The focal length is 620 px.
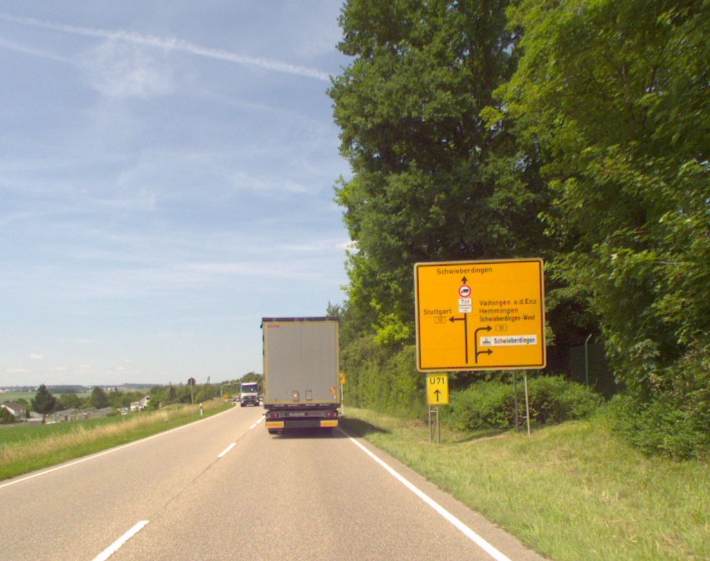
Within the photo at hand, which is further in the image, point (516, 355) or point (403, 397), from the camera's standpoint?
point (403, 397)

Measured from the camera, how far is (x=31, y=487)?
10568 mm

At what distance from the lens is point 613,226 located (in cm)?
1347

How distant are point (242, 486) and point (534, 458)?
6.54 meters

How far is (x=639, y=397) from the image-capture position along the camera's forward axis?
12.6m

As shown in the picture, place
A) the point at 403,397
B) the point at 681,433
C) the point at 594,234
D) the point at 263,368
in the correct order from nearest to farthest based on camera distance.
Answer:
the point at 681,433 → the point at 594,234 → the point at 263,368 → the point at 403,397

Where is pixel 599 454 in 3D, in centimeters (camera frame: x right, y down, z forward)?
(477, 341, 1243)

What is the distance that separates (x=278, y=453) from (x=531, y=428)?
7404mm

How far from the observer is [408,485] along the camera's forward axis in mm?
9898

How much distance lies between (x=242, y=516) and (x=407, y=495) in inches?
105

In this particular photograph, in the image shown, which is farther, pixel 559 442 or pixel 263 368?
pixel 263 368

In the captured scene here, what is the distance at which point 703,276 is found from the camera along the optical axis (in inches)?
423

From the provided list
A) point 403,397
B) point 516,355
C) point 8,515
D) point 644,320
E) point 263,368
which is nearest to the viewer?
point 8,515

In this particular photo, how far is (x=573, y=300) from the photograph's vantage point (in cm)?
2341

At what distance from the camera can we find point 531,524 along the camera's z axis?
6452 mm

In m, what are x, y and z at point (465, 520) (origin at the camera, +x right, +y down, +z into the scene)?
(1.27, 2.76, 7.09)

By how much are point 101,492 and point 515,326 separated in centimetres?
1212

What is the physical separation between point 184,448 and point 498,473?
10.5m

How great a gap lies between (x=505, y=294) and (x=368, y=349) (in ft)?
93.6

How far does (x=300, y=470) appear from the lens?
11.7 metres

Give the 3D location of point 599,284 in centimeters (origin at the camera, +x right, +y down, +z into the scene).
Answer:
(482, 14, 1323)

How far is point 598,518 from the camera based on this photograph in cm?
686

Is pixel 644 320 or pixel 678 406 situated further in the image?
pixel 644 320
